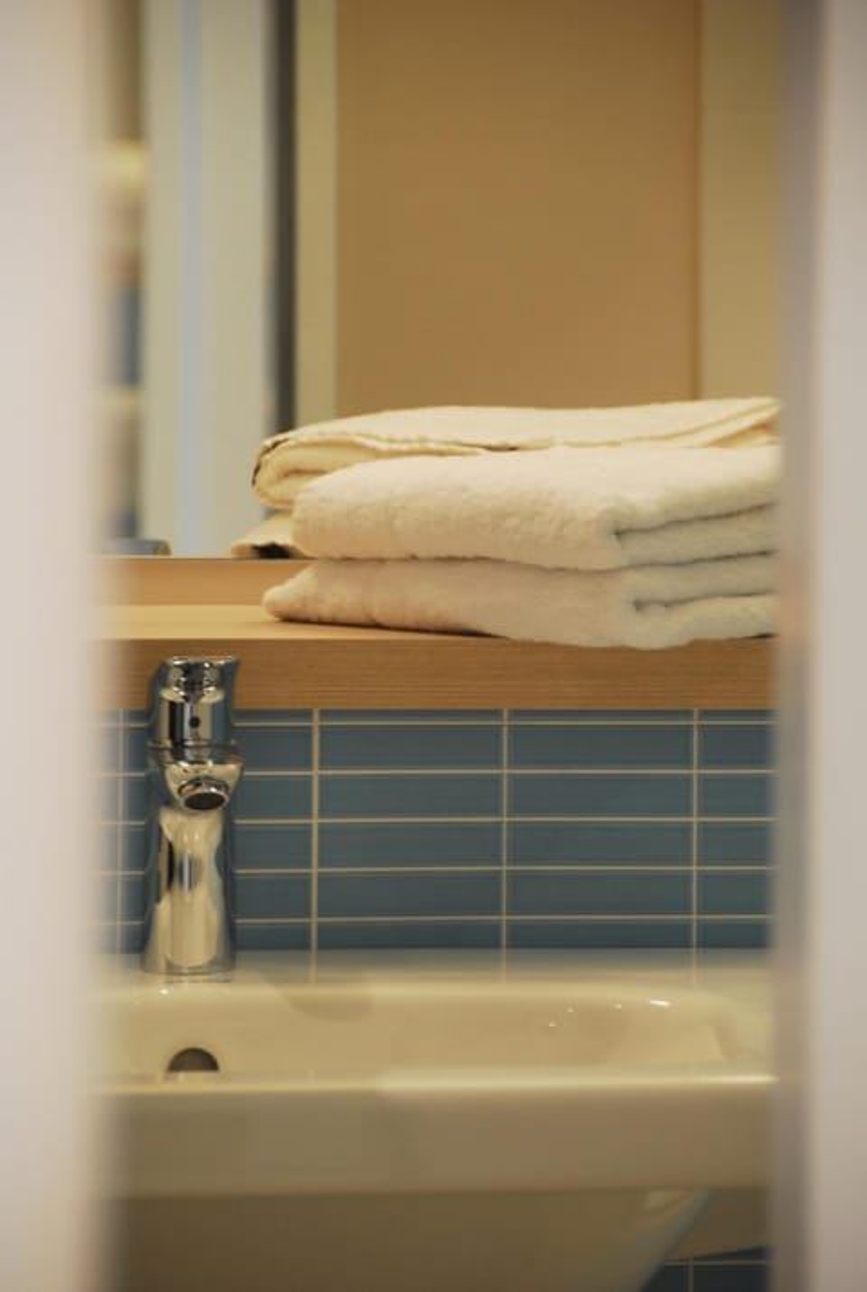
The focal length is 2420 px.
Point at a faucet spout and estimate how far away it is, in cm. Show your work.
Pixel: (192, 817)
Edge pixels: (188, 973), (195, 658)
Size in pixels = sqrt((195 - 188)^2 + (973 - 658)^2) = 315 px
Physical size: about 16.1 cm
Distance = focal length * physical size / size in pixels = 2420 * 16.1 / 315 = 123.7 cm
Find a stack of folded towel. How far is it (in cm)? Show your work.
Pixel: (533, 519)
Edge pixels: (235, 546), (772, 519)
Size in pixels = sqrt((772 - 235)^2 + (546 - 519)^2) = 538 px
Physical size: about 27.4 cm
Distance = focal length * physical size / size in pixels = 2420 * 27.4 / 538 = 123.2 cm
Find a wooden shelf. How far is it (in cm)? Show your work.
Pixel: (421, 667)
Edge pixels: (107, 646), (768, 683)
Size in pixels = sqrt((768 - 107)^2 + (683 - 646)^2) = 662 px
Physical size: about 34.6 cm
Distance = focal length * physical size / size in pixels = 2420 * 34.6 / 662 = 126.5 cm
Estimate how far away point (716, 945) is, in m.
1.348
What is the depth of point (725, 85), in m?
1.449
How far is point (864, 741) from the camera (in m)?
0.683
